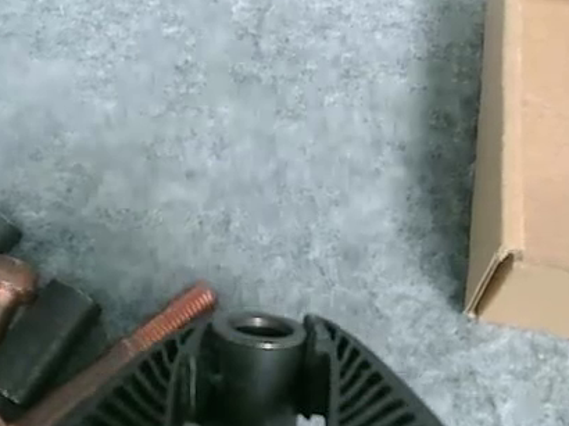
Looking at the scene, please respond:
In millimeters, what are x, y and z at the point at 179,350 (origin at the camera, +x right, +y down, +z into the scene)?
(-19, 24, 111)

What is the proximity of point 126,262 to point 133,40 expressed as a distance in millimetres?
98

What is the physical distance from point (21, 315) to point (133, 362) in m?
0.08

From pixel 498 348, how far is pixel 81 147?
15.2 centimetres

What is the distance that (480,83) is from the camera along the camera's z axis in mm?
233

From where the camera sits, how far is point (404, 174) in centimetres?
21.2

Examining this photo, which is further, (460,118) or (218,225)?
(460,118)

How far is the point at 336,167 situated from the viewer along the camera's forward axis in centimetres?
21.4

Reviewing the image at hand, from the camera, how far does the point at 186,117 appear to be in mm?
226

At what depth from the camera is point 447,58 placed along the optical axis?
240 mm

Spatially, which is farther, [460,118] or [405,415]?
[460,118]

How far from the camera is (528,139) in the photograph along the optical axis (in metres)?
0.22

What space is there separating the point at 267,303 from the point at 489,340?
0.214 feet

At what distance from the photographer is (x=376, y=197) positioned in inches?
8.14

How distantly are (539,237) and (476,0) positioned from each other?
0.11m

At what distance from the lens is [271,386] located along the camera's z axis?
114 millimetres

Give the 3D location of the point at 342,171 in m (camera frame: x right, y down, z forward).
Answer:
(0.020, -0.014, 0.213)

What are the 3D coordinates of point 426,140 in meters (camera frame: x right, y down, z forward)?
(0.050, -0.025, 0.219)

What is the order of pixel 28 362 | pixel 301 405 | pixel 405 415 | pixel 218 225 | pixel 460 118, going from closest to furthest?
pixel 405 415 < pixel 301 405 < pixel 28 362 < pixel 218 225 < pixel 460 118

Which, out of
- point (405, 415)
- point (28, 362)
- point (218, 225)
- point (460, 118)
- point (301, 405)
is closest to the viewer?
point (405, 415)

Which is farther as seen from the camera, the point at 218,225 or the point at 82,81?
the point at 82,81

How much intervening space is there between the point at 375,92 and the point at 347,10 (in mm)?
45

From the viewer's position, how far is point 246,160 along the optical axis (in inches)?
8.50
